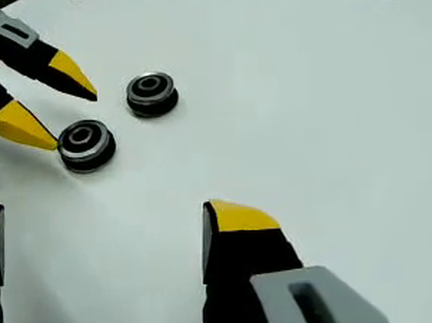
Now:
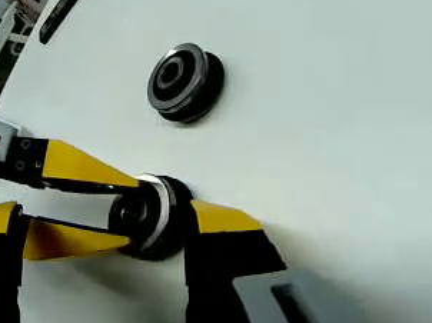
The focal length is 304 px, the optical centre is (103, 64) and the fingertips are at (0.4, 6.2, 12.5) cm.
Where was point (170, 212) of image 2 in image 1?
[98, 151]
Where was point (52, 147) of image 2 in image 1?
[59, 56]
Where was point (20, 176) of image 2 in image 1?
[24, 66]
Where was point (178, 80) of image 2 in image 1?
[150, 90]
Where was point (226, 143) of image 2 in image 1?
[150, 138]
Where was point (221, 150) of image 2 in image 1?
[145, 139]
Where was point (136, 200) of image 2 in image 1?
[87, 130]
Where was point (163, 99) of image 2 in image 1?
[135, 93]
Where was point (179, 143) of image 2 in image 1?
[125, 121]
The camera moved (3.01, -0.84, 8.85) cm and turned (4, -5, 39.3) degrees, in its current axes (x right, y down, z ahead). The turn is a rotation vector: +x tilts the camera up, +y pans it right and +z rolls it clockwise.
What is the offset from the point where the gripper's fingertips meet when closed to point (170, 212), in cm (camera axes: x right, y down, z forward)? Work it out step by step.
Match in image 1: (98, 151)
Lens distortion: too large to triangulate
Estimated depth ~ 11.6 cm
Right of the camera ~ 2.9 cm
Down from the camera ~ 6.3 cm
From the fingertips = (right, down, depth) - fingertips = (2.9, 6.3, 11.6) - (0.4, 6.2, 12.5) = (2.5, 0.1, -0.9) cm
Would closing now pinch that exact spot? maybe
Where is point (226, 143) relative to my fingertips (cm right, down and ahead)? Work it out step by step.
Match in image 1: (150, 138)
Lens distortion: too large to triangulate
Estimated depth ~ 13.2 cm
Right of the camera ~ 5.8 cm
Down from the camera ~ 3.7 cm
From the fingertips = (right, down, depth) - fingertips = (5.8, 3.7, 13.2) - (0.4, 6.2, 12.5) = (5.4, -2.5, 0.7) cm
Would closing now pinch that exact spot? no
